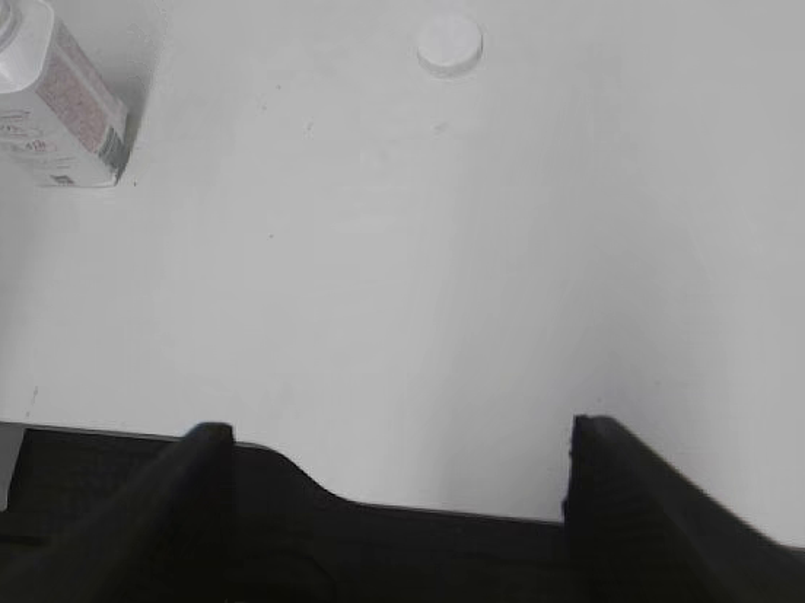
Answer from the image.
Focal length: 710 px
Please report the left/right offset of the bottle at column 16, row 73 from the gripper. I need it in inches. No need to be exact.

7 in to the left

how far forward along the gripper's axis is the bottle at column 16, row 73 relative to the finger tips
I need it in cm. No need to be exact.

28 cm

